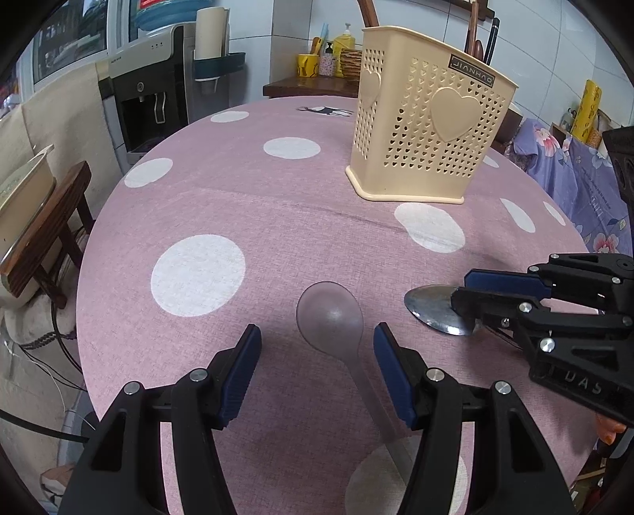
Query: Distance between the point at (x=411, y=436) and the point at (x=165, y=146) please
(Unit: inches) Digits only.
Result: 16.4
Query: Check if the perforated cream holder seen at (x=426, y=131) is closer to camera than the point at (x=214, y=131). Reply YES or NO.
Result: YES
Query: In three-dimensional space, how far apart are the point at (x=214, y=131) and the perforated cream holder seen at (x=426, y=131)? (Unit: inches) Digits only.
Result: 11.8
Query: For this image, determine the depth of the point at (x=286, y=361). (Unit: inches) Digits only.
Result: 4.7
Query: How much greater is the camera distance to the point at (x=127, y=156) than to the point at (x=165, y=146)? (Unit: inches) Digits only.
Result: 13.3
